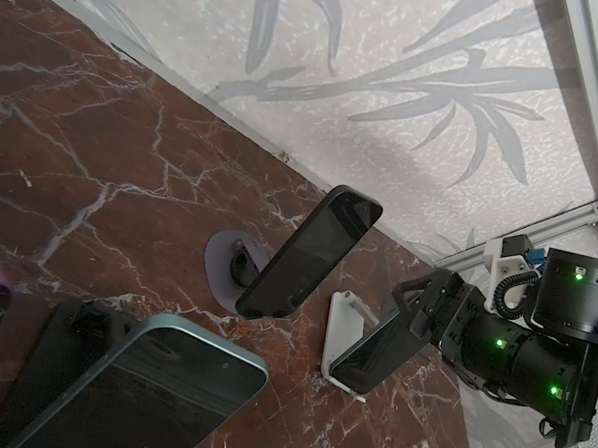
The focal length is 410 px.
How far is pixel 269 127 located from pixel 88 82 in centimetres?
21.8

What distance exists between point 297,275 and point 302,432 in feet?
0.535

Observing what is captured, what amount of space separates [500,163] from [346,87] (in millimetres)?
295

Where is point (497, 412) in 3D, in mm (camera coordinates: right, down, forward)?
(387, 347, 718)

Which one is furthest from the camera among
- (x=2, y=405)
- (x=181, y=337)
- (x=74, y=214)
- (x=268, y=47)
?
(x=268, y=47)

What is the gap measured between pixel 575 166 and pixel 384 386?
0.473 metres

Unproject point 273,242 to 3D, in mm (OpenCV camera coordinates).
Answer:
(-25, 21, 491)

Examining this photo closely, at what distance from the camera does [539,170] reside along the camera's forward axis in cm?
63.2

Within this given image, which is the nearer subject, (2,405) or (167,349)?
(167,349)

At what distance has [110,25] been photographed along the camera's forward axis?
1.503 ft

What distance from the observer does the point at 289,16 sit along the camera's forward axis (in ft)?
1.451

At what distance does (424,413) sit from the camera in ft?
1.998

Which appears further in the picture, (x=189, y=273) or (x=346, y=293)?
(x=346, y=293)

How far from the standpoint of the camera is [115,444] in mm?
223

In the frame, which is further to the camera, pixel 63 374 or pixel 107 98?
pixel 107 98

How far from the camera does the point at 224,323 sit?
1.325 feet

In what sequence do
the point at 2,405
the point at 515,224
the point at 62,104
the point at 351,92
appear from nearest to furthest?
the point at 2,405 → the point at 62,104 → the point at 351,92 → the point at 515,224

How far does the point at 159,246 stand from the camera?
387 millimetres

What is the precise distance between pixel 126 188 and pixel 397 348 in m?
0.305

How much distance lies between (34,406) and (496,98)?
0.545 metres

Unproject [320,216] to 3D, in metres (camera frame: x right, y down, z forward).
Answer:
(0.020, -0.005, 0.334)

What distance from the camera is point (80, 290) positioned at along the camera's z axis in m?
0.330

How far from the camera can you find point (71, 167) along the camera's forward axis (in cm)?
35.9
